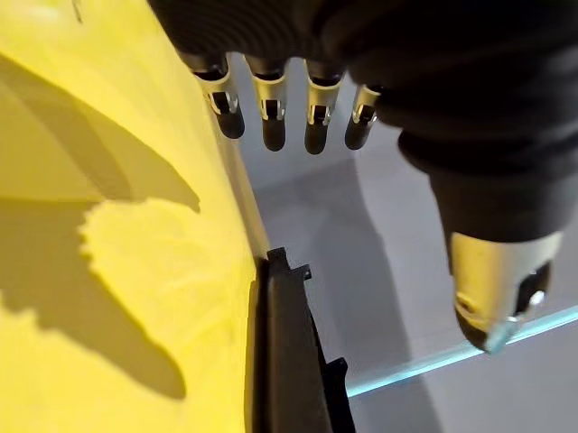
**Between point (115,120) and point (63,419), which is at greater depth?**
Point (115,120)

**Please determine whether point (172,354) is closer to the camera than point (495,216). Answer yes or no.**
No

**Work out how much farther point (400,255) lies from the camera than point (131,25) does.**
56.6 cm

